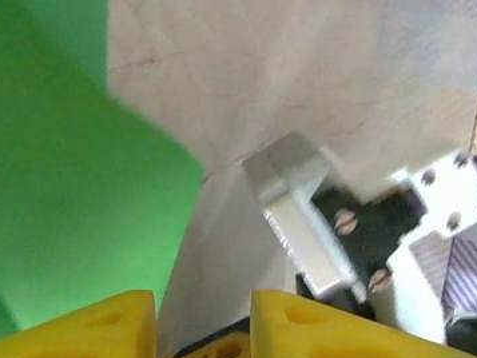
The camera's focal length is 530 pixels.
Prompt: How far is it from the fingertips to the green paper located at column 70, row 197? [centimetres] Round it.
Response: approx 7 cm

